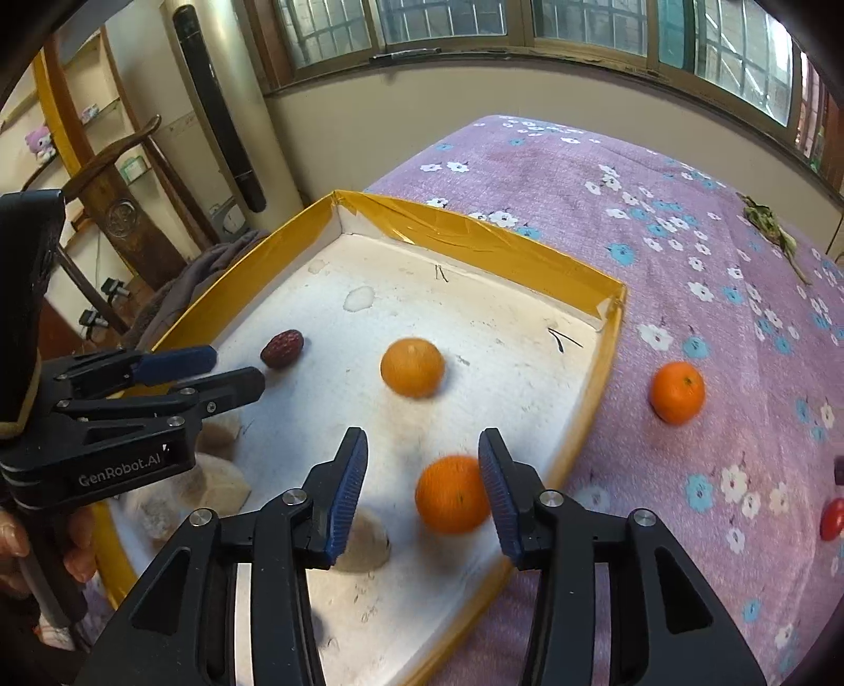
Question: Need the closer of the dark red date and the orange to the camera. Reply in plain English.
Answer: The orange, I think.

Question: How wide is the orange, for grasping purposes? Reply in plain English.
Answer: Maybe 1.3 inches.

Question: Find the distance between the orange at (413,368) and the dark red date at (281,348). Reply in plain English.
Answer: About 3.4 inches, straight-line.

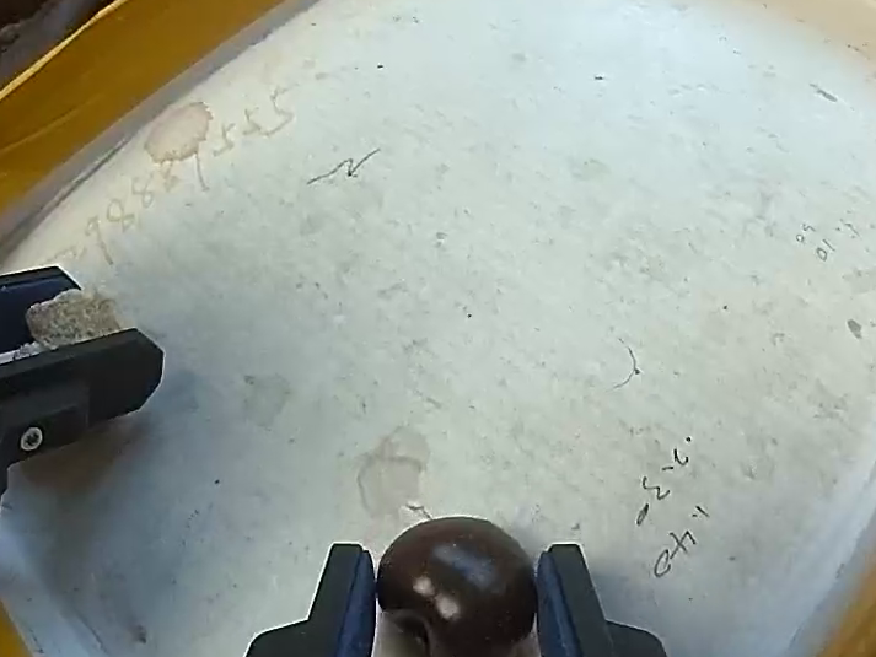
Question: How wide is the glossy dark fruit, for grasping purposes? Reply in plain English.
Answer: Maybe 1.0 inches.

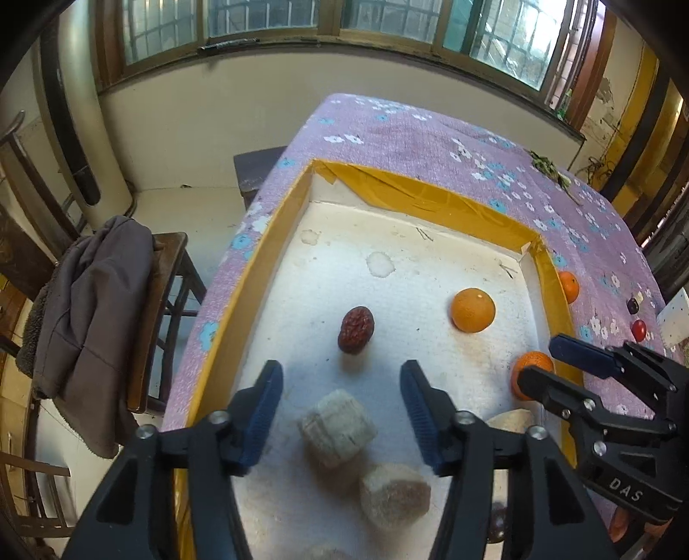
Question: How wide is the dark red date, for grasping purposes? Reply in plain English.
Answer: Maybe 0.8 inches.

